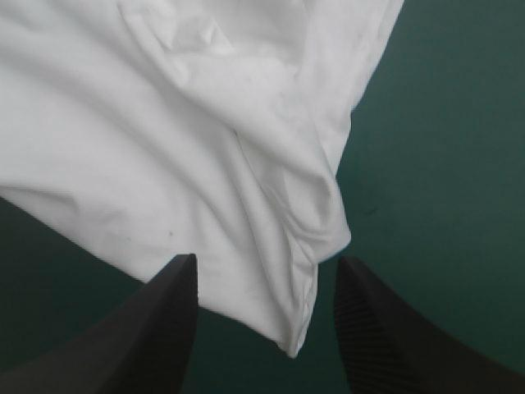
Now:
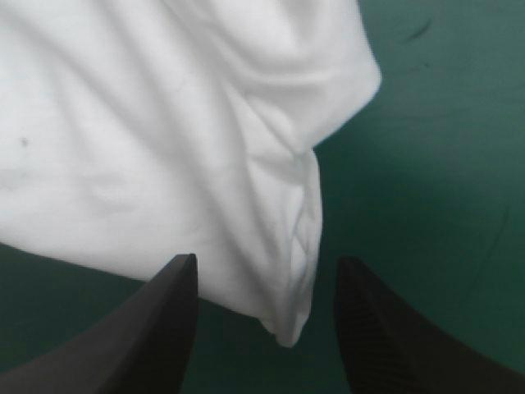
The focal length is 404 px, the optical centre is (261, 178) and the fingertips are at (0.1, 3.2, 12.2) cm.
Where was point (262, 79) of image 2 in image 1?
[303, 233]
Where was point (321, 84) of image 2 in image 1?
[327, 240]
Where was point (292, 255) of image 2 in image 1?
[304, 309]
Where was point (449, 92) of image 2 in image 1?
[381, 242]
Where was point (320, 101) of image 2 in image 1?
[325, 245]
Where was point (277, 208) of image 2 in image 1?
[301, 287]
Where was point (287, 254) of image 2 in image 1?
[302, 308]
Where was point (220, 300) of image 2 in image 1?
[258, 329]
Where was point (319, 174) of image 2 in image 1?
[316, 273]
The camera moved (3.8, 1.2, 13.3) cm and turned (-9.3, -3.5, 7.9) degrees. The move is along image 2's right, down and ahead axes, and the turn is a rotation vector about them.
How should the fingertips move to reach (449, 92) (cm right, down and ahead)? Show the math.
Same point in image 1: (381, 242)
Lens distortion: small
Without the rotation = (381, 242) rotated by (9.3, 3.5, -7.9) degrees = (410, 158)
Parallax in y = 158 − 92 = 66 px
Pixels from centre = 158 − 178 = -20 px
Depth = (focal length × move down − pixels from centre × move ahead) ÷ parallax = (404 × 1.2 − (-20) × 13.3) ÷ 66 = (484.8 − (-266)) ÷ 66 = 750.8 ÷ 66 = 11.4 cm
Right of the camera = (x − centre x) × depth ÷ focal length = (449 − 261) × 11.4 ÷ 404 = 5.3 cm
Down from the camera = (y − centre y) × depth ÷ focal length = (92 − 178) × 11.4 ÷ 404 = -2.4 cm
Offset = (right, down, depth) − fingertips = (5.3, -2.4, 11.4) − (0.1, 3.2, 12.2) = (5.2, -5.6, -0.8) cm
Would closing now pinch that exact spot? no
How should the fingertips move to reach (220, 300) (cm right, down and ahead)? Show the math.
Same point in image 1: (258, 329)
Lens distortion: small
Without the rotation = (258, 329) rotated by (9.3, 3.5, -7.9) degrees = (298, 256)
Parallax in x = 298 − 220 = 78 px
Pixels from centre = 298 − 261 = 37 px
Depth = (focal length × move right − pixels from centre × move ahead) ÷ parallax = (404 × 3.8 − 37 × 13.3) ÷ 78 = (1535.2 − 492.1) ÷ 78 = 1043.1 ÷ 78 = 13.4 cm
Right of the camera = (x − centre x) × depth ÷ focal length = (220 − 261) × 13.4 ÷ 404 = -1.4 cm
Down from the camera = (y − centre y) × depth ÷ focal length = (300 − 178) × 13.4 ÷ 404 = 4.0 cm
Offset = (right, down, depth) − fingertips = (-1.4, 4.0, 13.4) − (0.1, 3.2, 12.2) = (-1.5, 0.8, 1.2) cm
Would closing now pinch that exact spot? maybe
